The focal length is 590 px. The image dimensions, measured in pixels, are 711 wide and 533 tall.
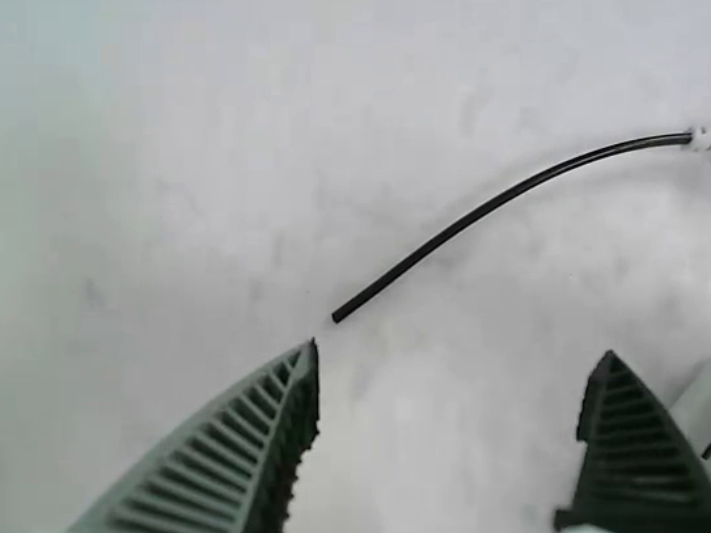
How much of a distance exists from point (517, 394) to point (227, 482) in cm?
10.3

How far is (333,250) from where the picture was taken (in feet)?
0.596

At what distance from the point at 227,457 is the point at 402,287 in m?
0.093

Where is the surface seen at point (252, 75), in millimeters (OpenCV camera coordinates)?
(-34, -63, 192)

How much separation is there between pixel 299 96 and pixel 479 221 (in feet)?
0.230

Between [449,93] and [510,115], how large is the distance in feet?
0.065

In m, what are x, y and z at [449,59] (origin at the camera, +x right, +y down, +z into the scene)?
(0.030, -0.066, 0.188)

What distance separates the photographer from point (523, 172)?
181mm

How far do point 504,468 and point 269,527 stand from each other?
0.095 m

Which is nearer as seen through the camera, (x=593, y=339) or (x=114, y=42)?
(x=593, y=339)

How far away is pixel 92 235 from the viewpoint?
0.186 metres

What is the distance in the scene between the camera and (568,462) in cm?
16.9

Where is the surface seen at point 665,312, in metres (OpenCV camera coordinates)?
(0.088, 0.013, 0.174)

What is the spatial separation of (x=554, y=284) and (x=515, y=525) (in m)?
0.067

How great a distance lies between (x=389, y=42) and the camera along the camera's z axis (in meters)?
0.190

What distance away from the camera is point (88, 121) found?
7.60 inches

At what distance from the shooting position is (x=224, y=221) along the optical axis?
0.185m

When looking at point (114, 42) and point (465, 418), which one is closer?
point (465, 418)

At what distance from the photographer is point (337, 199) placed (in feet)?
0.604

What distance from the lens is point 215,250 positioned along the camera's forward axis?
18.4cm
